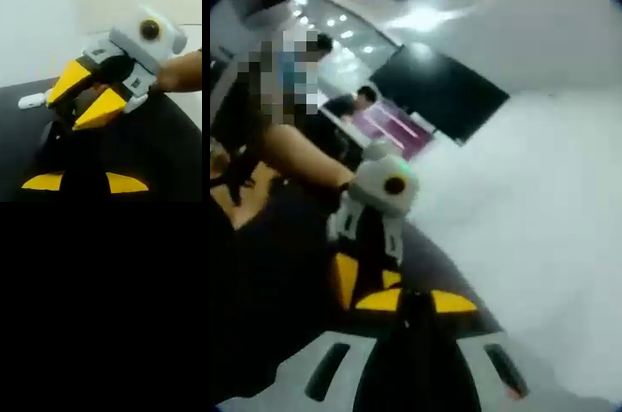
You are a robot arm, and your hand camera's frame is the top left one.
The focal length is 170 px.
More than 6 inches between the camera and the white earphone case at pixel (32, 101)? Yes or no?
yes
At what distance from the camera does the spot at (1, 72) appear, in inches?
26.5 inches
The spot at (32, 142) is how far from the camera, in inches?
7.8 inches
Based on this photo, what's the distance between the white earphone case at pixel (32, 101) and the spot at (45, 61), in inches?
14.8 inches
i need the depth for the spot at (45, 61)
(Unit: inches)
26.2 inches
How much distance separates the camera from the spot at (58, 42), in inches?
25.2 inches
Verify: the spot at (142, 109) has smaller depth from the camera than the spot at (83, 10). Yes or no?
yes
